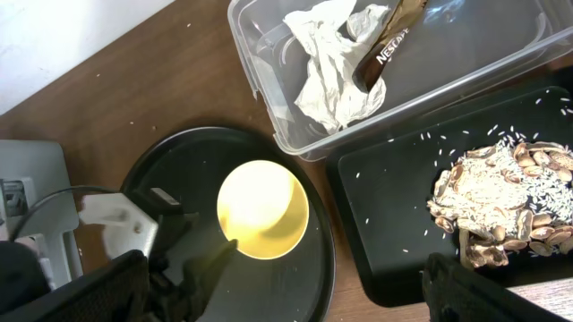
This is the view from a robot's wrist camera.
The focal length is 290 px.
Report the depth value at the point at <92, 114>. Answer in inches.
approx. 20.4 inches
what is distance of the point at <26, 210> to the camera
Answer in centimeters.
approx. 46.1 centimeters
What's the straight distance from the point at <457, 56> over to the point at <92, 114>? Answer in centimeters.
approx. 57.7 centimeters
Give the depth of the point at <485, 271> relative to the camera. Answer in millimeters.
approx. 307 millimeters
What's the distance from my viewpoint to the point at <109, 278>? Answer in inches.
approx. 2.9 inches
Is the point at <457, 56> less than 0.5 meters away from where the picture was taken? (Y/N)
Y
